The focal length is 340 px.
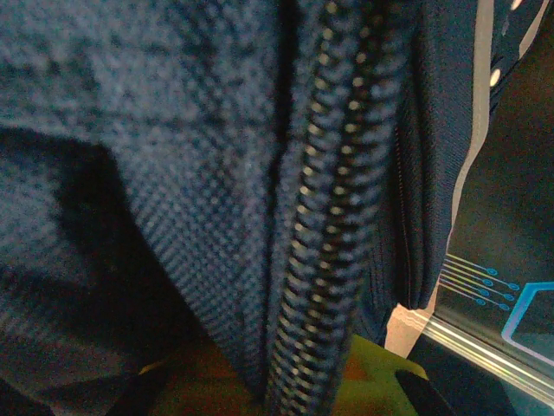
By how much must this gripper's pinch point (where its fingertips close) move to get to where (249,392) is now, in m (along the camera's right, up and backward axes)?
(-0.006, 0.003, 0.036)

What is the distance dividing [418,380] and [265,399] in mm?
27

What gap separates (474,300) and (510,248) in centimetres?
19.5

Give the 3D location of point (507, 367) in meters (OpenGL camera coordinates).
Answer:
(0.516, -0.358, -0.746)

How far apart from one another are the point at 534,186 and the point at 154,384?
55.7 cm

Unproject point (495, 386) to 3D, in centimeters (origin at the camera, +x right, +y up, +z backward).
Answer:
(48.7, -39.7, -74.3)

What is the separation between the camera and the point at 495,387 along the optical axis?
0.740 meters

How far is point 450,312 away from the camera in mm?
785

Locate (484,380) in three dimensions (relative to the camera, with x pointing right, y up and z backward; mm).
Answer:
(469, -392, -754)

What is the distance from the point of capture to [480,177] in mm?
507

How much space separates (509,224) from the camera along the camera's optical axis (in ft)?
1.731

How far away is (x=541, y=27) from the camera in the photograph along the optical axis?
0.344 m

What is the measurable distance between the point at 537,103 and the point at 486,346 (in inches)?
24.03

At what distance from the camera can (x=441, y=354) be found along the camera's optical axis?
81.4cm

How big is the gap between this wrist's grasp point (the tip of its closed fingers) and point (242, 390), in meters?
0.036

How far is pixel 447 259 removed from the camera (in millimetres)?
674

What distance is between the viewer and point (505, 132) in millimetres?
439

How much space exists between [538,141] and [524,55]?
0.378 feet

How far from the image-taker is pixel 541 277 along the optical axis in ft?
1.817
